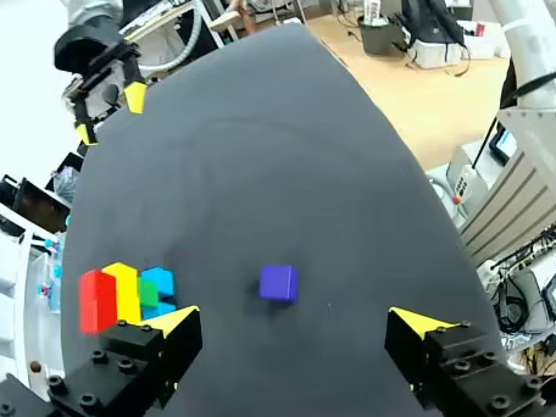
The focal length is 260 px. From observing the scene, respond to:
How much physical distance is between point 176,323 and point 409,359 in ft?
0.294

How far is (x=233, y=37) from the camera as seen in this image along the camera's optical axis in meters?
2.092

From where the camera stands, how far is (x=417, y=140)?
44.29 inches

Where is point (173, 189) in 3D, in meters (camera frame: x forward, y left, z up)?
(0.377, 0.162, 0.030)

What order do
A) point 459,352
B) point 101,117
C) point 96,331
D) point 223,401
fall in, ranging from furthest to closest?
point 101,117, point 223,401, point 96,331, point 459,352

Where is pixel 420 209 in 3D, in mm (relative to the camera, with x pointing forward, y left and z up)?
(249, -154, 0)

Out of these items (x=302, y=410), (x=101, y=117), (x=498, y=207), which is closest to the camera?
(x=302, y=410)

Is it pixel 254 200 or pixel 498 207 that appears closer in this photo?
pixel 254 200

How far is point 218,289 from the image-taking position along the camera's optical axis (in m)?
0.278

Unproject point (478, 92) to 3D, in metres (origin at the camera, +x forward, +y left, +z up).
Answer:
(1.143, -1.265, 0.768)

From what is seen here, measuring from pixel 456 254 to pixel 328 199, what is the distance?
0.156 m

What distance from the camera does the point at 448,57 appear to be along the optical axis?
1.238m

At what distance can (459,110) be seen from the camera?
113.2 cm

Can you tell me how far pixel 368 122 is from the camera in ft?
1.061

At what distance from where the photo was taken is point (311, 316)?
0.235 metres

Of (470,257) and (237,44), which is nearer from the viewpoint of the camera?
(470,257)

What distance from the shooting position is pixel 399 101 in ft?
4.198

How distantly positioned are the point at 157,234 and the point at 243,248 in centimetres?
14.6

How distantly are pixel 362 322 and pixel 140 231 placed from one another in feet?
1.105

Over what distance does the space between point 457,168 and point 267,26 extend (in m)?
1.995

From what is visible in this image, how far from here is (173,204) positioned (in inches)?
14.27

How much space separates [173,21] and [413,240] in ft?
10.572

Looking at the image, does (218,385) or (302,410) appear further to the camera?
(218,385)
